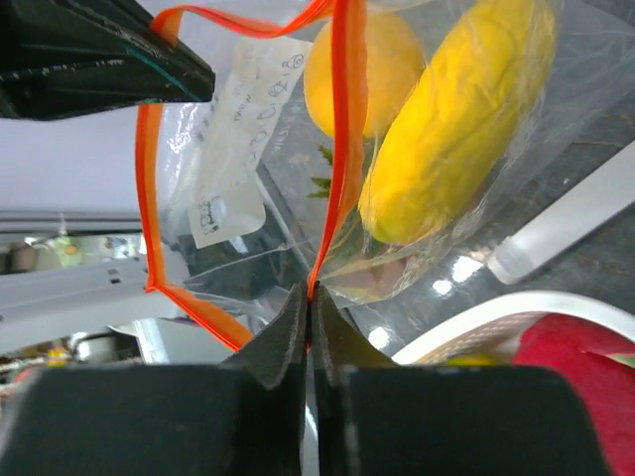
Query: What is the projected distance from the fingertips to the white slotted basket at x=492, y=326 along the approach direction (cm)? Answer in JSON.
Result: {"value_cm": 3.8}
Query: Would lining up on the white slotted basket mean heading right? Answer in JSON.
Result: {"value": true}
